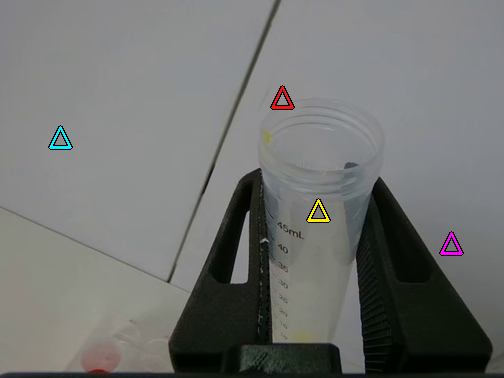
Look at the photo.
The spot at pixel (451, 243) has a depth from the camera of 31.2 cm.
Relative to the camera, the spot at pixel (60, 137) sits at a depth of 36.2 cm.
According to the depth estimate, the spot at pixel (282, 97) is 27.4 cm from the camera.
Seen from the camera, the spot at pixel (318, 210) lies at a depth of 13.3 cm.
